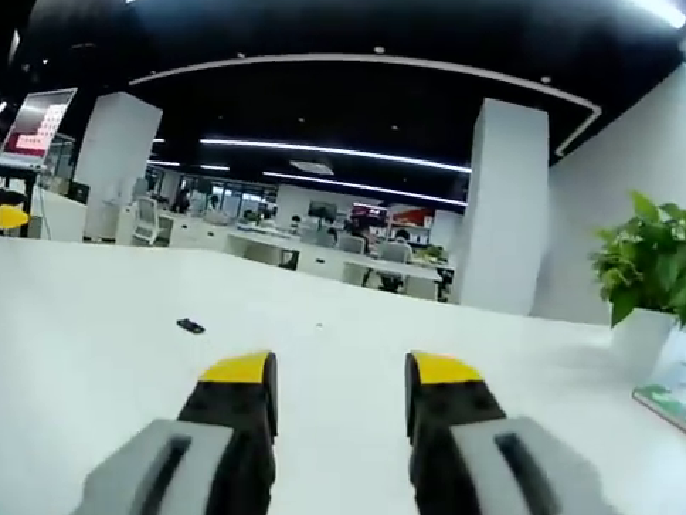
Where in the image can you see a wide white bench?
(60, 356)

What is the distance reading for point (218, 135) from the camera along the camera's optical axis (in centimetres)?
412.2

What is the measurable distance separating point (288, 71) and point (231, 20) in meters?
0.841

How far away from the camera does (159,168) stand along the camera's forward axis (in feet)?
14.027

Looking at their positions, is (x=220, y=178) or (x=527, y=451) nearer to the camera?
(x=527, y=451)

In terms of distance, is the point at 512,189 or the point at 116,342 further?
the point at 512,189

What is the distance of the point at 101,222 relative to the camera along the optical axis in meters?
3.105

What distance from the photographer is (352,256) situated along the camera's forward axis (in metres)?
2.514

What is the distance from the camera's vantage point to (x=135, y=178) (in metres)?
3.401

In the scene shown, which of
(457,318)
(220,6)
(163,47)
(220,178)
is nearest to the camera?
(457,318)

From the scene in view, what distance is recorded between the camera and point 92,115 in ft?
9.584

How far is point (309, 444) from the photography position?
20.2 centimetres

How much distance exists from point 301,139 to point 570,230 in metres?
3.525

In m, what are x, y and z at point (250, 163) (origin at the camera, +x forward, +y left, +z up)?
(4.160, 1.379, 1.365)

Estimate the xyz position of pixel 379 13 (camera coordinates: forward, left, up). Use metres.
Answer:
(1.562, -0.257, 1.663)

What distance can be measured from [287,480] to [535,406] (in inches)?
12.13

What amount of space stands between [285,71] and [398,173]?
2114 millimetres

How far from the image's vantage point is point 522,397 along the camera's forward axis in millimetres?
315
